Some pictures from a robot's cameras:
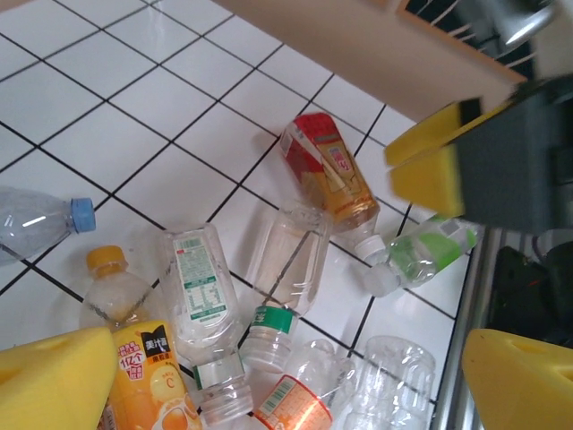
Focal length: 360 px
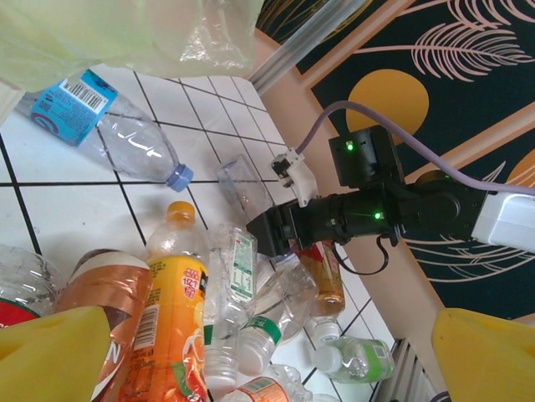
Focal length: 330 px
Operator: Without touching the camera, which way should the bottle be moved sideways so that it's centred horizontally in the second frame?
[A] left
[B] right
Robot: [B]
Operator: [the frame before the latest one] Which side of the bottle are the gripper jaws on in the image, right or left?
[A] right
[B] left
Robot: [A]
